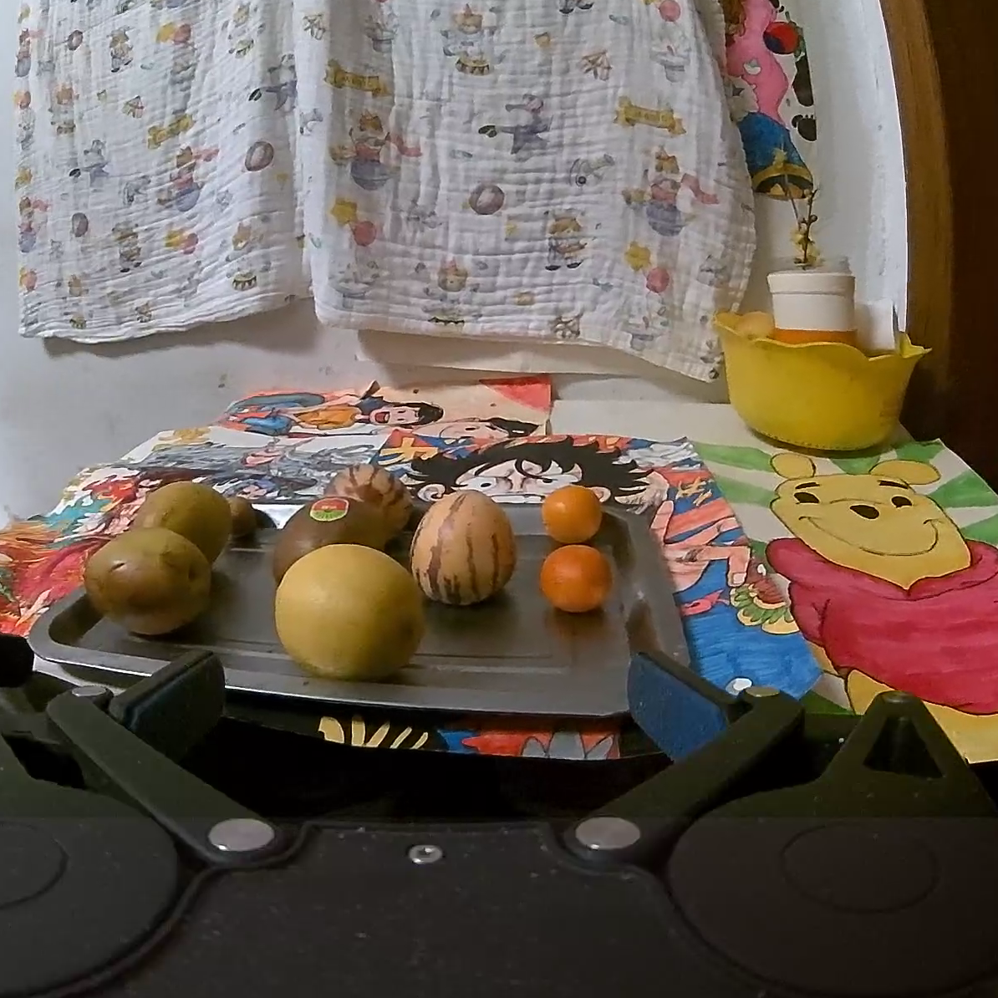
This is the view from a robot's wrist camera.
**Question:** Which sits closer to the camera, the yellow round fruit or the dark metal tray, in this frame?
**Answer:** The yellow round fruit

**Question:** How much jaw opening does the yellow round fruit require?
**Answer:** 0.059 m

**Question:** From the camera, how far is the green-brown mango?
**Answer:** 0.264 m

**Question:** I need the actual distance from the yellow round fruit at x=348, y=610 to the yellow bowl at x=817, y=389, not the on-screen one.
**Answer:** 0.418 m

